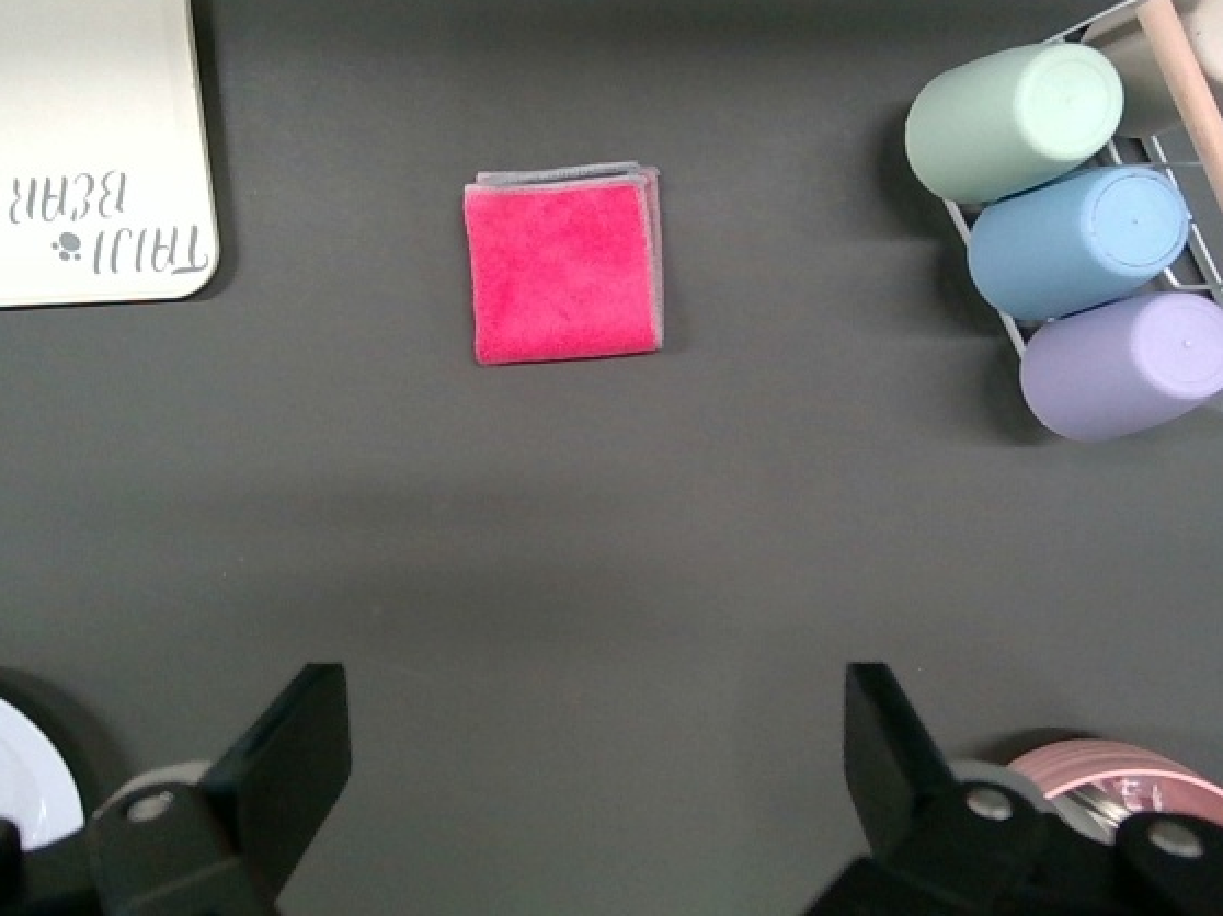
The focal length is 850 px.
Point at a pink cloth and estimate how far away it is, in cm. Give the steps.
Pixel: (564, 272)
Edge pixels: (469, 270), (661, 257)
Size in the image = √((661 − 469)² + (270 − 257)²) = 192 px
Actual size ≈ 12.3 cm
Distance = focal length × actual size ÷ size in the image = 850 × 12.3 ÷ 192 = 54.5 cm
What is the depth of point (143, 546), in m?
0.600
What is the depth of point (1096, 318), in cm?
43.5
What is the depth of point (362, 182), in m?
0.554
